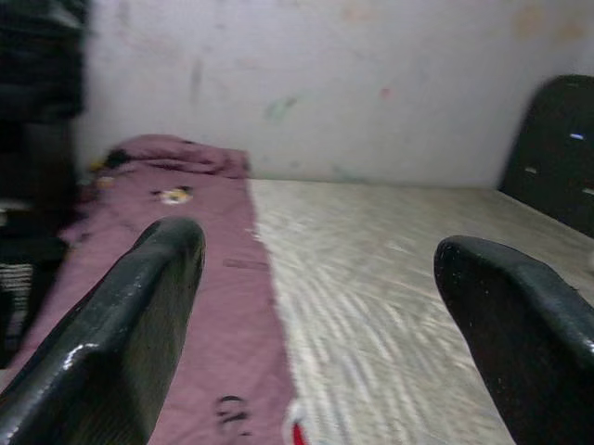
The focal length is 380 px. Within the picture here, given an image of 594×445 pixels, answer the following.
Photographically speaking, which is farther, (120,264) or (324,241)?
(324,241)

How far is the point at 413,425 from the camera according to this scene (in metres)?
0.57

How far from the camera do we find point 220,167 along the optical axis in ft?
4.35

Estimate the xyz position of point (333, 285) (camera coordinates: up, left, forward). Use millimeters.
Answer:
(-151, -82, 883)

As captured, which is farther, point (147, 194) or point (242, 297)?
point (147, 194)

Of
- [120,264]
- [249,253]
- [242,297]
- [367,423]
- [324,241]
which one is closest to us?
[120,264]

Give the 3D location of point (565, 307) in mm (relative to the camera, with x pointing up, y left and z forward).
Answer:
(-15, -45, 63)

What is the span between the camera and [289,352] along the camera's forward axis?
67.1cm

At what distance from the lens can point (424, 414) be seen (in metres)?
0.59

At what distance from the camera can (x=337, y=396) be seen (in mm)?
598

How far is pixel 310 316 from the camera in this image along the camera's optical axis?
0.77m

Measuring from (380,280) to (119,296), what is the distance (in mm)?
910

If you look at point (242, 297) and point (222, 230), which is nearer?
point (242, 297)

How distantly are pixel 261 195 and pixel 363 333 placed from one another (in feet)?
2.34

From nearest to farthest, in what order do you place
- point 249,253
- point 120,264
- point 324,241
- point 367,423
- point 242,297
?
point 120,264
point 367,423
point 242,297
point 249,253
point 324,241

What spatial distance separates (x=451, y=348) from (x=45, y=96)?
1064mm

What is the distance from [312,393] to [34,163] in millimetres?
887

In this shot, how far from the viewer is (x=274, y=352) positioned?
2.084 feet

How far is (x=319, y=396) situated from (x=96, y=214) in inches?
29.85

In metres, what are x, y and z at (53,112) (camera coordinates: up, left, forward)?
(0.263, 0.596, 0.913)

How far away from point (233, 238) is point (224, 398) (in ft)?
1.55

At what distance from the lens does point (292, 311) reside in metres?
0.77

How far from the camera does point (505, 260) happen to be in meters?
0.08
